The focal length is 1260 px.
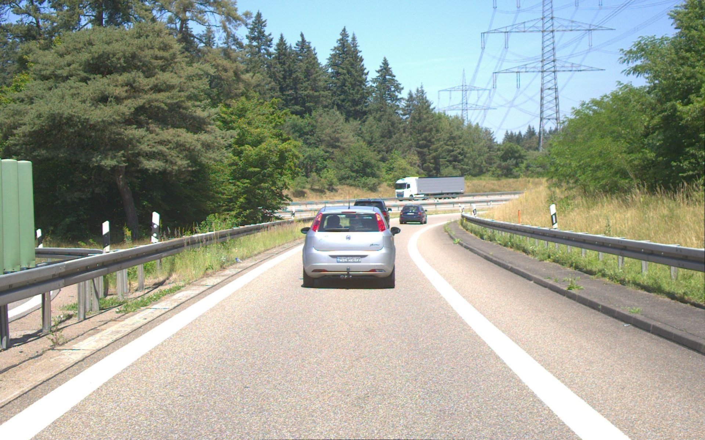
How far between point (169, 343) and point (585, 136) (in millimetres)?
53398

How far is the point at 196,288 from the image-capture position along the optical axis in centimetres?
2145

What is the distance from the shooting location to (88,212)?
48993mm

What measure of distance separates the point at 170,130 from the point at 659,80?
21633mm

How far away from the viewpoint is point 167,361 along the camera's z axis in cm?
1198

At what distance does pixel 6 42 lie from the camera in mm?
57084

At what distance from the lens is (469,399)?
9781mm

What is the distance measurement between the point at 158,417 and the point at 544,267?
1932cm

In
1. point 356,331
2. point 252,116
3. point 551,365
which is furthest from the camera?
point 252,116

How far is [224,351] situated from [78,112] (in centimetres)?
3312

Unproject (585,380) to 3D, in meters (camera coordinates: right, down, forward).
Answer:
(2.03, 1.42, 10.89)

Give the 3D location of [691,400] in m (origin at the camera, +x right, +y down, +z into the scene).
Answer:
(2.67, 1.44, 9.86)

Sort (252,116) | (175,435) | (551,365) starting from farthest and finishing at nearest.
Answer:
(252,116) > (551,365) > (175,435)

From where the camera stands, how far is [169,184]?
5291 centimetres

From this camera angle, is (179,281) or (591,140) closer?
(179,281)

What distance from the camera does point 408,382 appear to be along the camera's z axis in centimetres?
1073

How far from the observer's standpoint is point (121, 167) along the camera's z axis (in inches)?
1795

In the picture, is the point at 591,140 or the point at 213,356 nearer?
the point at 213,356

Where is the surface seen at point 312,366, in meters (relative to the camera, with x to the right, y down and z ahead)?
(-0.35, 1.39, 11.63)

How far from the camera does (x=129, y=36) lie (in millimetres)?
51114

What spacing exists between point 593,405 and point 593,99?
2141 inches

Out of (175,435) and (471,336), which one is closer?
(175,435)

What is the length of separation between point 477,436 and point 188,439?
189 centimetres
